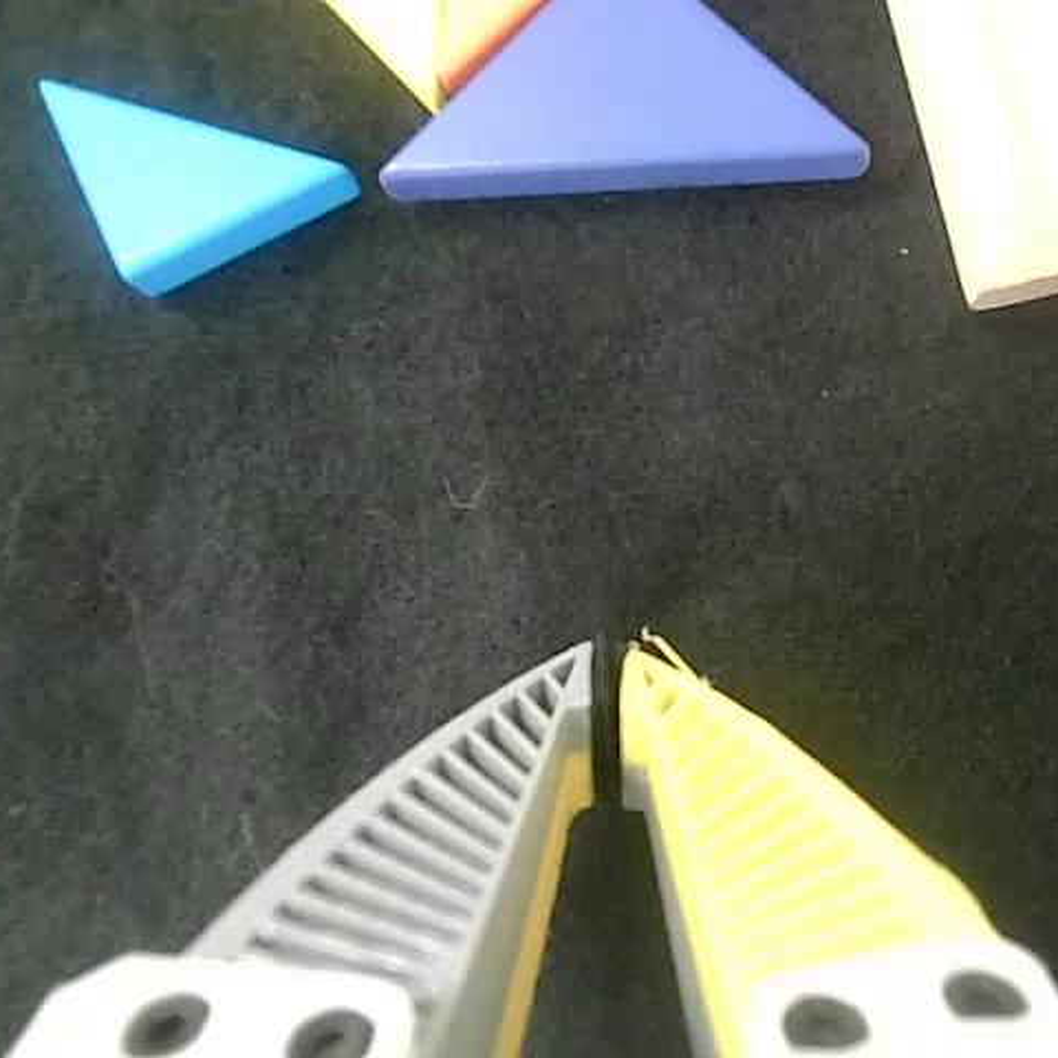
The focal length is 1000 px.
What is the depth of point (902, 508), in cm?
13.5
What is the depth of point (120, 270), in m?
0.14
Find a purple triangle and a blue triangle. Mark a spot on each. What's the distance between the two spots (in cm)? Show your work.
Purple triangle: at (629, 113), depth ~ 13.4 cm
Blue triangle: at (181, 177), depth ~ 14.1 cm
Gap in the image plane ~ 6.3 cm
Depth gap = 14.1 - 13.4 = 0.7 cm
Straight-line distance = sqrt(gap in the image plane**2 + depth gap**2) = sqrt(6.3**2 + 0.7**2) = 6.3 cm
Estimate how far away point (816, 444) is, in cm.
13.7
